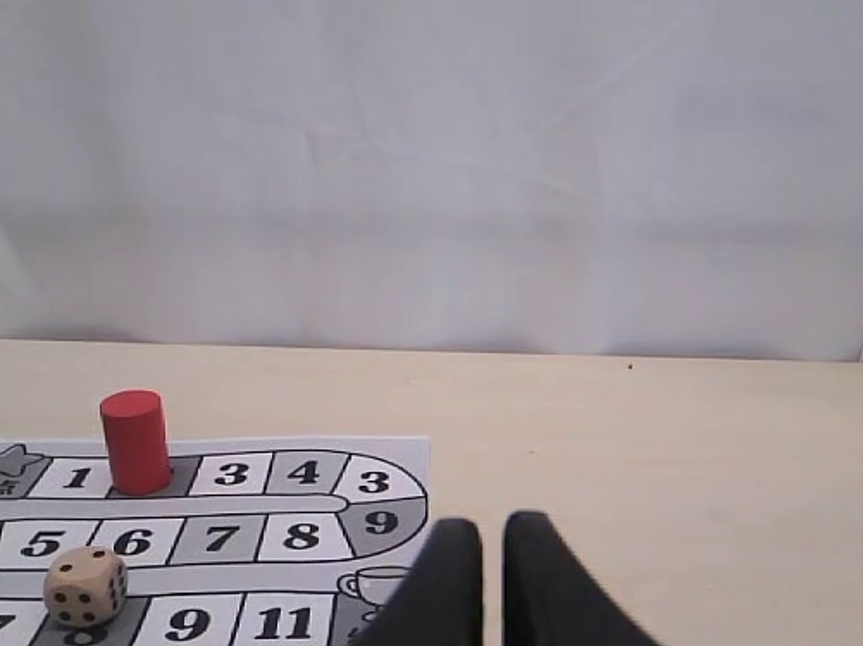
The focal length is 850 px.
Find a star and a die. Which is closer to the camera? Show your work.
Star: at (9, 464), depth ≈ 53.6 cm
Die: at (86, 577), depth ≈ 40.2 cm
Comparison: 40.2 < 53.6
Answer: die
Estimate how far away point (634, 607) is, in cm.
43.6
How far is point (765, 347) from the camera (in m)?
0.724
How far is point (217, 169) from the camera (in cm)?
64.8
